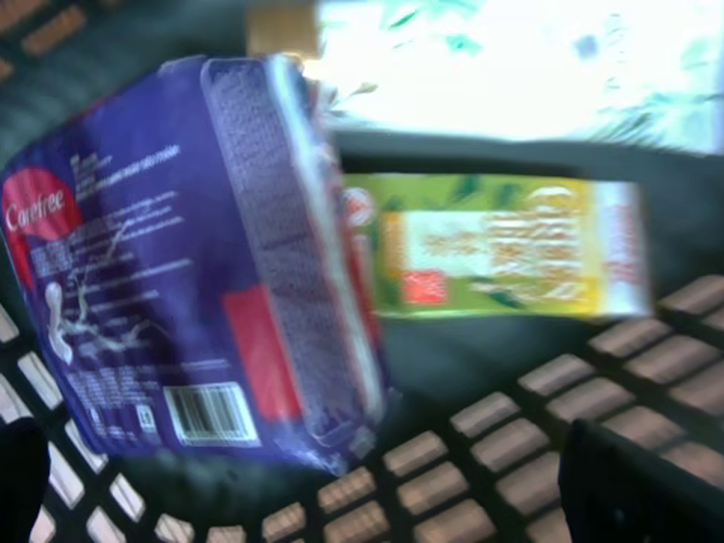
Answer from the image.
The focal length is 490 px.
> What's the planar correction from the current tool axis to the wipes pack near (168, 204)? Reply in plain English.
3.6 cm to the left and 2.8 cm up, roughly.
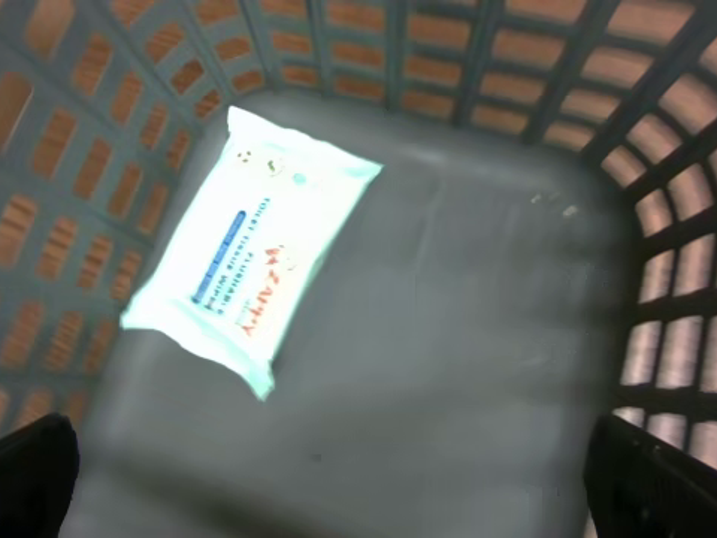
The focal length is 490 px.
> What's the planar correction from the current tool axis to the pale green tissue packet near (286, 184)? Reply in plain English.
1.9 cm to the left and 0.4 cm up, roughly.
